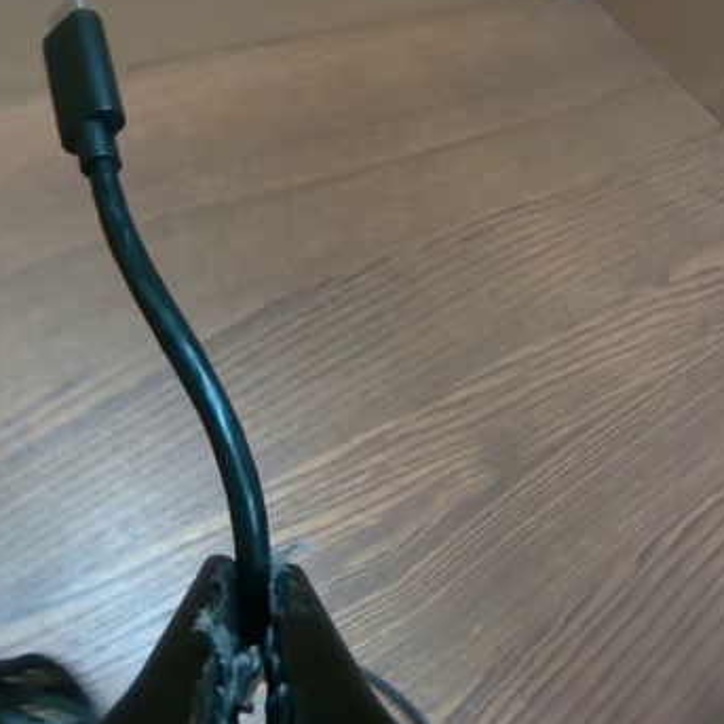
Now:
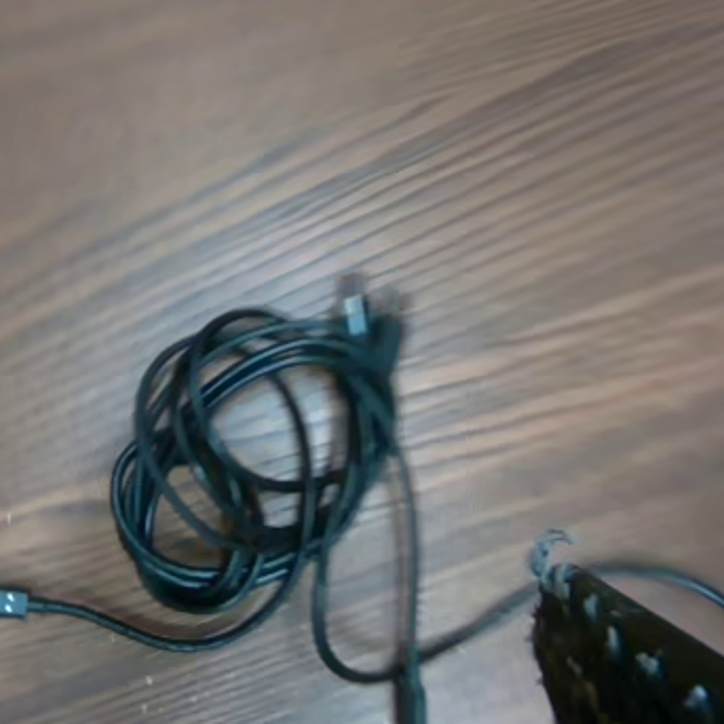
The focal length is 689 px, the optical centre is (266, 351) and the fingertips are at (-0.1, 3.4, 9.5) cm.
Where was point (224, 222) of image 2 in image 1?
[32, 438]
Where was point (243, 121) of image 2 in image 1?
[40, 365]
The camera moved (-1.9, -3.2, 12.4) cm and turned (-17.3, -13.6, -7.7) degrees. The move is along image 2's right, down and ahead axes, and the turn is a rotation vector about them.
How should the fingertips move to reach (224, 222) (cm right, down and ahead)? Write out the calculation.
Same point in image 1: (32, 438)
Lens distortion: small, but the parallax is too slight for a reliable depth
Estimated depth ≈ 30.9 cm
Right of the camera = (x - centre x) * depth / focal length = (224 - 266) * 30.9 / 689 = -1.9 cm
Down from the camera = (y - centre y) * depth / focal length = (222 - 351) * 30.9 / 689 = -5.8 cm
From the fingertips = (right, down, depth) - fingertips = (-1.9, -5.8, 30.9) - (-0.1, 3.4, 9.5) = (-1.8, -9.2, 21.4) cm
Between the fingers? no
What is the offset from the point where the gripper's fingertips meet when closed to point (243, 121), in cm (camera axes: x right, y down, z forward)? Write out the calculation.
Same point in image 1: (40, 365)
Lens distortion: small
Corrected for the turn = (40, 365) rotated by (17.3, 13.6, 7.7) degrees = (220, 136)
Shift in x = 220 - 243 = -23 px
Pixels from centre = 220 - 266 = -46 px
Depth = (focal length * move right - pixels from centre * move ahead) / shift = (689 * (-1.9) - (-46) * 12.4) / (-23) = (-1309.1 - (-570.4)) / (-23) = -738.7 / (-23) = 32.1 cm
Right of the camera = (x - centre x) * depth / focal length = (243 - 266) * 32.1 / 689 = -1.1 cm
Down from the camera = (y - centre y) * depth / focal length = (121 - 351) * 32.1 / 689 = -10.7 cm
From the fingertips = (right, down, depth) - fingertips = (-1.1, -10.7, 32.1) - (-0.1, 3.4, 9.5) = (-1.0, -14.1, 22.6) cm
Between the fingers? no
